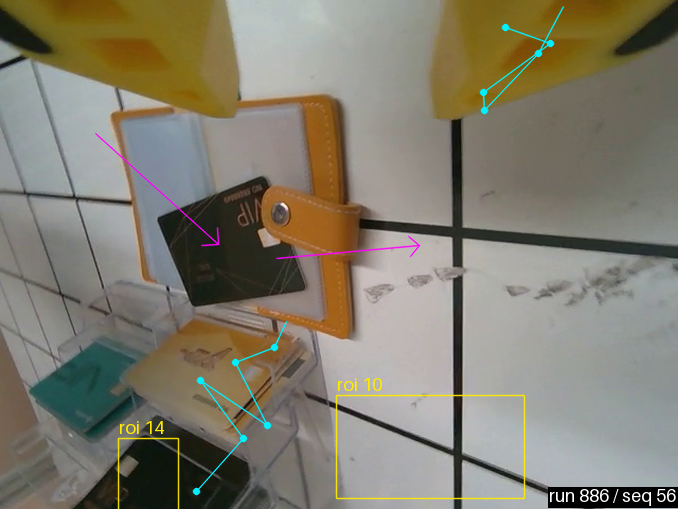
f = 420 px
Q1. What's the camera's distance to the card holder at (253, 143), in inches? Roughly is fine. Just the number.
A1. 7

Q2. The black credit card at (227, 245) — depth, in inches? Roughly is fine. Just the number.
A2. 8

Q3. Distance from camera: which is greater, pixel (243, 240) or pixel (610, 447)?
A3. pixel (243, 240)

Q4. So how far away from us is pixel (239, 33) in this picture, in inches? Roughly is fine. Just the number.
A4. 7

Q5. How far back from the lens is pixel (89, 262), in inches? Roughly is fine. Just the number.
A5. 13

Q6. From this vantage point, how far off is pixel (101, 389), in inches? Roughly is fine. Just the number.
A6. 10

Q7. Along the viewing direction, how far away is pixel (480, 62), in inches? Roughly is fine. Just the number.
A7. 3

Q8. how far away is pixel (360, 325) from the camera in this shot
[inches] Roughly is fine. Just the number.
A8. 7

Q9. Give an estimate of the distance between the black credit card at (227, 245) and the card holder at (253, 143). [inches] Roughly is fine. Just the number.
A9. 2

